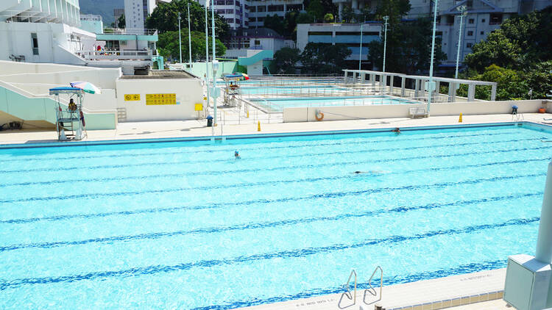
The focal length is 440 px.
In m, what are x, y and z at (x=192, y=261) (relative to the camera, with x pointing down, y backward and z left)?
(1.89, -7.77, 1.47)

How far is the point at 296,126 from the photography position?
19.7 meters

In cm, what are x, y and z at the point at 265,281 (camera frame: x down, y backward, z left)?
(206, -713, 17)

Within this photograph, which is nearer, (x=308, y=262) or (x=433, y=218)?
(x=308, y=262)

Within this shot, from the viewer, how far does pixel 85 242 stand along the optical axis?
8.54 m

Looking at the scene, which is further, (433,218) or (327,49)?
(327,49)

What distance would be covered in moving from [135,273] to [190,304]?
1.43 meters

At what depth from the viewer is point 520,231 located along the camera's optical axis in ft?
29.5

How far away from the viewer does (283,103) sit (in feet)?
95.8

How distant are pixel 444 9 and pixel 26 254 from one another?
6621 centimetres

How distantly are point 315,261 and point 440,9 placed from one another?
210ft

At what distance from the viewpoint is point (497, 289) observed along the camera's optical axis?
602 cm

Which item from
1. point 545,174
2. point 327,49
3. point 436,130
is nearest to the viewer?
point 545,174

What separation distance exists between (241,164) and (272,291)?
7.72 m

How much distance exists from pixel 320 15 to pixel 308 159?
2443 inches

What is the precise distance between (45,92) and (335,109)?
1329cm

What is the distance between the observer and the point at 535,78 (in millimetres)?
28188

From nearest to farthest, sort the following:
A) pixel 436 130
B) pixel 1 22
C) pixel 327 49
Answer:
pixel 436 130 → pixel 1 22 → pixel 327 49

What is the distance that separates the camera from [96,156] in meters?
14.9

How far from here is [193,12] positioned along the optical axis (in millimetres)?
72438

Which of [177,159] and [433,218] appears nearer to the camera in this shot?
[433,218]

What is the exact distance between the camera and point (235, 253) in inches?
319

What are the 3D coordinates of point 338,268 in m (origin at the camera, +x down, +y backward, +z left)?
(1.95, -7.54, -1.08)
